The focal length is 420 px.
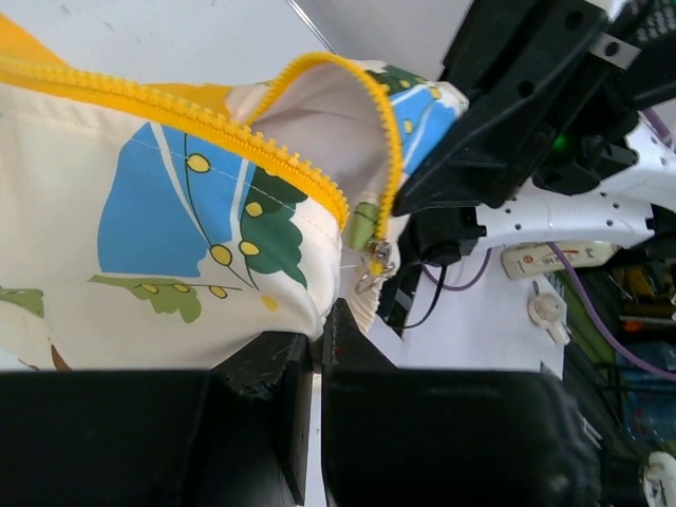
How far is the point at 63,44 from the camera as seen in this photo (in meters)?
0.382

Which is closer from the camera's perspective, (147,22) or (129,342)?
(129,342)

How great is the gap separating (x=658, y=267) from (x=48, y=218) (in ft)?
16.025

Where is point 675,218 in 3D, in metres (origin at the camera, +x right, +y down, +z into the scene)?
(0.373, -0.043, 0.453)

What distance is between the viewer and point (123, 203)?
4.55 inches

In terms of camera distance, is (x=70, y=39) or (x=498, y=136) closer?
(x=498, y=136)

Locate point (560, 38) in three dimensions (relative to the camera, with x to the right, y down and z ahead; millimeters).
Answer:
(99, -98, 184)

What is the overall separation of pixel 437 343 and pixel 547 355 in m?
0.377

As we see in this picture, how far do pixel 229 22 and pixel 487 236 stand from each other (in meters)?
0.417

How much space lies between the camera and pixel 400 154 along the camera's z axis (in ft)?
0.565

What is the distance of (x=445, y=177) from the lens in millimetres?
202

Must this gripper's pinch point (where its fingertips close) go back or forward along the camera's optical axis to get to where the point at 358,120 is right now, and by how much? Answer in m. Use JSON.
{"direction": "forward", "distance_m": 0.030}

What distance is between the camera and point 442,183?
0.672 feet

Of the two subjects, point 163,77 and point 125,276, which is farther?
point 163,77

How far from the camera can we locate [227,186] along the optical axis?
109mm

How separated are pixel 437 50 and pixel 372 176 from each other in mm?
581

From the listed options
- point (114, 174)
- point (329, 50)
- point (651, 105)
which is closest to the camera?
point (114, 174)

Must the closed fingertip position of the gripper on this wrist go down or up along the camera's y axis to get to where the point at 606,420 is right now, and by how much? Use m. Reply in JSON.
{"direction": "down", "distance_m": 1.204}

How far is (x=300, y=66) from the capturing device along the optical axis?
0.585ft

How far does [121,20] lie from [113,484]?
51.9 centimetres

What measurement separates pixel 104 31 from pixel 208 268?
0.423m

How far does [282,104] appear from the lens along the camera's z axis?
0.189 metres

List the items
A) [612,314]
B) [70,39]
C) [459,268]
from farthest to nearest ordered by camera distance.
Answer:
1. [612,314]
2. [459,268]
3. [70,39]

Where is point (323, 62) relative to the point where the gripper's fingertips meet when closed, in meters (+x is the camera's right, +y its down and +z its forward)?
(0.000, -0.099, 0.025)

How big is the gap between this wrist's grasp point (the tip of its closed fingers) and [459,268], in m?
0.619

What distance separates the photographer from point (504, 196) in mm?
231

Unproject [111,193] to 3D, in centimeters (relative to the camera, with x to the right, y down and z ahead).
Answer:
(-6.4, -1.8, 11.6)
